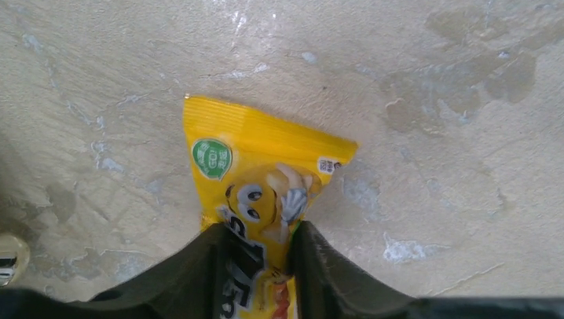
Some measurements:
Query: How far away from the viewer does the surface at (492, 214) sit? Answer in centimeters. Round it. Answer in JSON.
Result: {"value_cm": 15}
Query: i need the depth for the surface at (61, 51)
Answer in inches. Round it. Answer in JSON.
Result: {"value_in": 5}
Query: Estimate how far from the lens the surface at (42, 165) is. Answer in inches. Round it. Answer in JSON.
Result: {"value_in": 6}
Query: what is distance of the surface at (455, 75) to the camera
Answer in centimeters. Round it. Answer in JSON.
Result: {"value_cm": 13}
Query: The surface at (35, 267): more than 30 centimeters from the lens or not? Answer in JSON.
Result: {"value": false}
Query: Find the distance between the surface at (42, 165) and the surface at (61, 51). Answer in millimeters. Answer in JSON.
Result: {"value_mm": 53}
